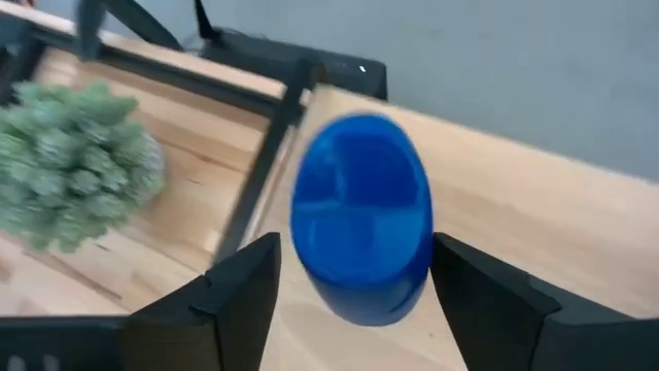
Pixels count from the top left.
distance from camera to the blue bottle near column 360, row 207 - 3.6 in.
wrist image vertical delta from the tool axis to the blue bottle near column 360, row 207 - Up: 0.7 in.
